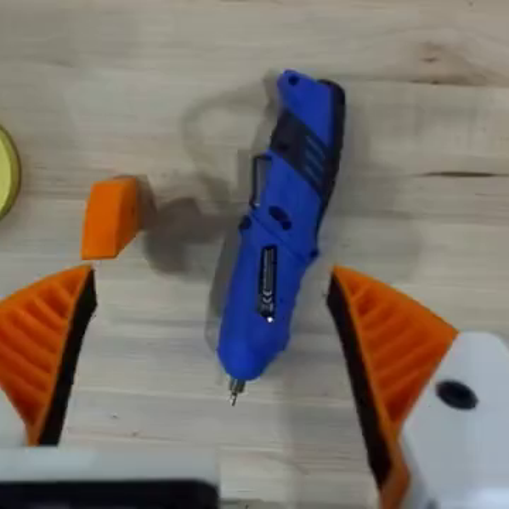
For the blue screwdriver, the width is 5.2cm.
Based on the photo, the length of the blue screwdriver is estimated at 22.1cm.
